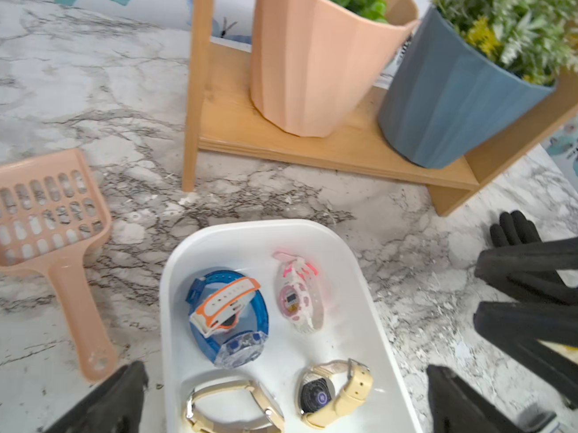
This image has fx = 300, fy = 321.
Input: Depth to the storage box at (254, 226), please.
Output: approx. 250 millimeters
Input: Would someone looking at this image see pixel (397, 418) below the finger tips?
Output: yes
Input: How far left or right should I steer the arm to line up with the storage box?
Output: 24 millimeters to the left
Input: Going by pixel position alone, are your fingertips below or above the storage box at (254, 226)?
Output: below
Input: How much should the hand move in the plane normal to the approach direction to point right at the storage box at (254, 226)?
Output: 24 millimeters to the left, then 35 millimeters down
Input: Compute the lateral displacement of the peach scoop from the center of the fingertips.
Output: 213 millimeters to the left
